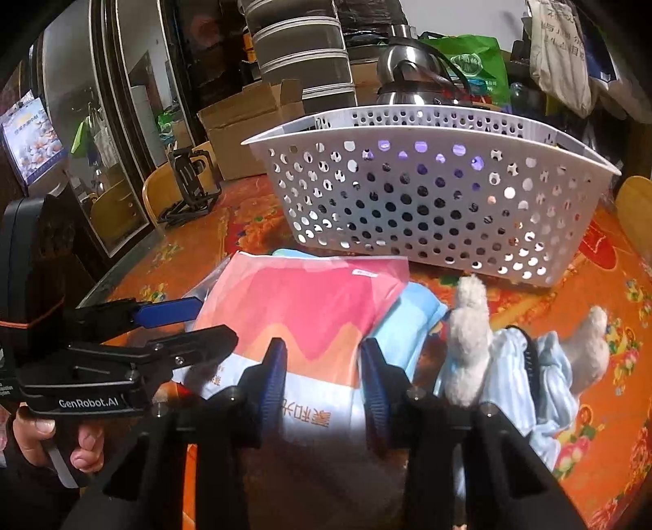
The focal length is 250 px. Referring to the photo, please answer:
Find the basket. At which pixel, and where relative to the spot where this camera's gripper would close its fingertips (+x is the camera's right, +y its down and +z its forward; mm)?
(428, 203), offset (68, -87, 20)

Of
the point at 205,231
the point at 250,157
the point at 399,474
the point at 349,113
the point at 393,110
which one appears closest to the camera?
the point at 399,474

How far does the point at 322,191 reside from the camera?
18.2cm

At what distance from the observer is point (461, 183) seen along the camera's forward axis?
12.7 centimetres

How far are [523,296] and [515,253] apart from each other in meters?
0.046

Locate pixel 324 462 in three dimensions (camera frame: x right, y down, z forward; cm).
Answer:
(0.1, 8.7, 9.8)

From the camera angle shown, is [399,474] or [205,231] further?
[205,231]

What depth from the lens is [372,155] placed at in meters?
0.141

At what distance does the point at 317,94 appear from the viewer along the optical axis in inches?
18.47

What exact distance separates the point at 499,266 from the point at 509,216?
0.153 feet

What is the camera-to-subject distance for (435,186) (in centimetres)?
13.7

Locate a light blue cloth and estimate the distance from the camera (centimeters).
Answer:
(407, 321), 13.4 centimeters

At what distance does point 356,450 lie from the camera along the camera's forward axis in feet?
0.311

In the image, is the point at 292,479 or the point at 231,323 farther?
the point at 231,323

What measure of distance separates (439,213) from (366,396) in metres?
0.124

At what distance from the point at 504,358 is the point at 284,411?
0.340ft

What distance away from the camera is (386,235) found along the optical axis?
0.188 m

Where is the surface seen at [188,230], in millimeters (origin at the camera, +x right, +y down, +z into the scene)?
(-230, -86, 380)

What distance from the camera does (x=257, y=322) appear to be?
13.9cm
